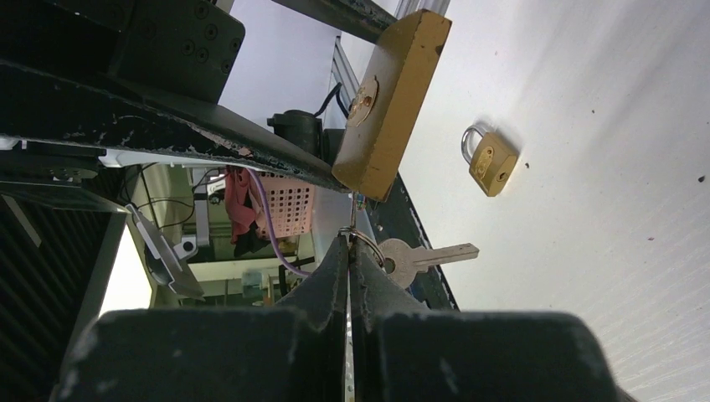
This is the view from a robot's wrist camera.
Exceeds 5 centimeters in width: the padlock near (491, 159)?
A) Yes
B) No
Answer: B) No
distance camera the padlock near (491, 159)
A) 11.3 centimeters
B) 7.5 centimeters
C) 17.0 centimeters
D) 25.6 centimeters
Answer: D) 25.6 centimeters
If I drew a straight line from the small key near (413, 260) to the padlock near (491, 159), how long would it be?
A) 14.6 centimeters
B) 26.7 centimeters
Answer: A) 14.6 centimeters
